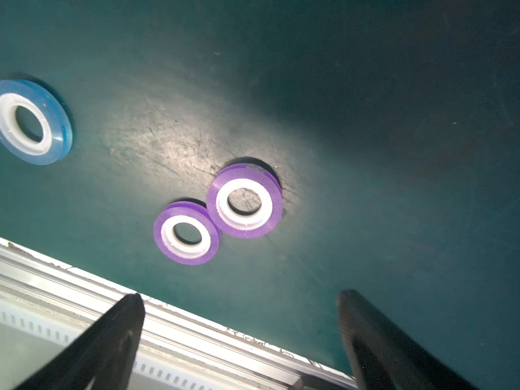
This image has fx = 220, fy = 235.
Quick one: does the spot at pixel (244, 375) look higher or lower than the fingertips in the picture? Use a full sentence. The spot at pixel (244, 375) is lower in the picture.
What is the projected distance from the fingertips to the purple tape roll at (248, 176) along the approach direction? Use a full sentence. In the pointing direction, the distance still to close between the jaws and the purple tape roll at (248, 176) is 7.2 centimetres.
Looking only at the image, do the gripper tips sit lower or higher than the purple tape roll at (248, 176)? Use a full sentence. In the image, the gripper tips appear lower than the purple tape roll at (248, 176).
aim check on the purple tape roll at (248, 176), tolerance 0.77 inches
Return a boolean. False
